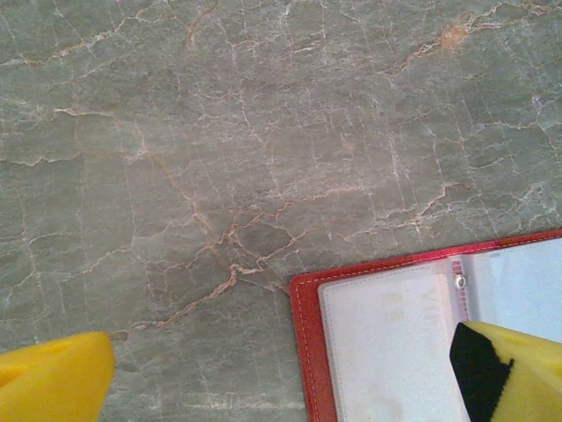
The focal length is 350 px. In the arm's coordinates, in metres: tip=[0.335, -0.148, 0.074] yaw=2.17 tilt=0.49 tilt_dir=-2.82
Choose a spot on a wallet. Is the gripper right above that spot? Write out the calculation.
Wallet: pixel (375, 323)
Going straight down, the gripper lands at: (262, 292)
Error right in the picture ≈ 0.049 m
Error up in the picture ≈ -0.014 m
Picture right, in the arm's axes = (cos(yaw), sin(yaw)) = (cos(2.17), sin(2.17)) = (-0.564, 0.826)
Picture up, in the arm's axes = (-sin(yaw), cos(yaw)) = (-0.826, -0.564)
Move = error right × picture right + error up × picture up = 0.049 × (-0.564, 0.826) + (-0.014) × (-0.826, -0.564) = (-0.016, 0.048) m
Target = tip + move = (0.335, -0.148) + (-0.016, 0.048) = (0.319, -0.100) m
Length of the move = √((-0.016)² + 0.048²) = 0.051 m
Lined up (within 0.02 m)? 0.051 ≥ 0.02, so no
